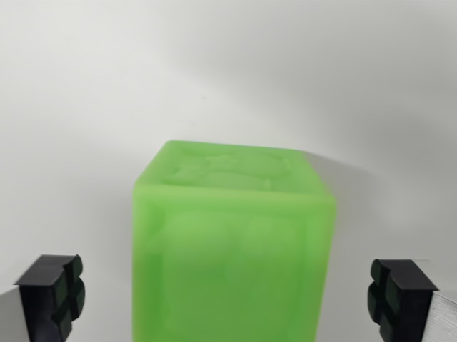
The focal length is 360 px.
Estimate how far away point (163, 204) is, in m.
0.097
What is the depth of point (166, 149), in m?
0.135
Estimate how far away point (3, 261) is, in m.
0.156
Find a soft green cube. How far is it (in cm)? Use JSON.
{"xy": [233, 220], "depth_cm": 9.9}
